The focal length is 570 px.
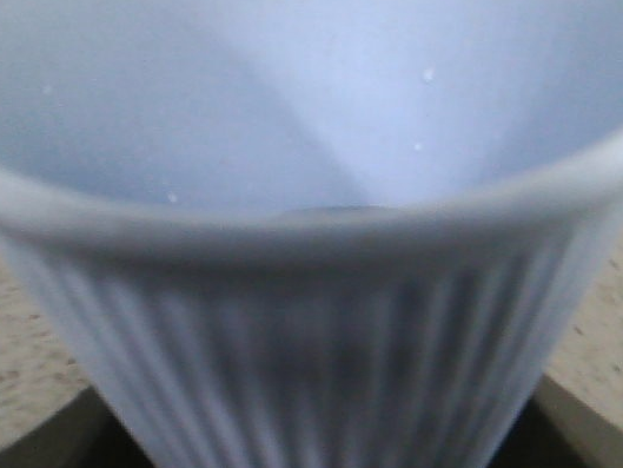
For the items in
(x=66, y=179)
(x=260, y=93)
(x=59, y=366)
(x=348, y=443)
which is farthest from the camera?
(x=59, y=366)

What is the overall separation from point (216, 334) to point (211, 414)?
0.015 metres

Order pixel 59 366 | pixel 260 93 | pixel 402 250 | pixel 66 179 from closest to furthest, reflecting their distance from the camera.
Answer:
pixel 402 250 < pixel 66 179 < pixel 260 93 < pixel 59 366

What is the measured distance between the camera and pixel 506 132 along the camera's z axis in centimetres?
9.2

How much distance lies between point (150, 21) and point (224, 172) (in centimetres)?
3.1

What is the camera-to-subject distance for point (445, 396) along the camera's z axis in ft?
0.204

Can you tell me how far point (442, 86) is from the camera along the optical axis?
102 mm

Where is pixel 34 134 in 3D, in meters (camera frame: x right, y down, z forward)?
(-0.038, -0.014, 0.081)

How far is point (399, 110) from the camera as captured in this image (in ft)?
0.361

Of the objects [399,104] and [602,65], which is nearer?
[602,65]

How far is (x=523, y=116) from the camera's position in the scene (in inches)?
3.46

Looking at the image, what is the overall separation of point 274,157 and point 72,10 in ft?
0.151

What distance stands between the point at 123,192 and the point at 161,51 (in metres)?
0.024

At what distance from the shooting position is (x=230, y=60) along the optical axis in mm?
101

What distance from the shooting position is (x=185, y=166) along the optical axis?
4.13 inches

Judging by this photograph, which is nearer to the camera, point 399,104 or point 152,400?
point 152,400

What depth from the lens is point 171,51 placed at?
94mm

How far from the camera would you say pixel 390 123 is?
0.369 ft

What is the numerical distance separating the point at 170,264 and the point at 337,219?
1.3cm

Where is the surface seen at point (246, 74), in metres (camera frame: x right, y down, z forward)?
(-0.012, -0.029, 0.104)

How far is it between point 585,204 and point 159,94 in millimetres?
71

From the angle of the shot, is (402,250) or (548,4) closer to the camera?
(402,250)

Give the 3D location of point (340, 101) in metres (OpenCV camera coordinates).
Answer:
(0.006, -0.026, 0.112)
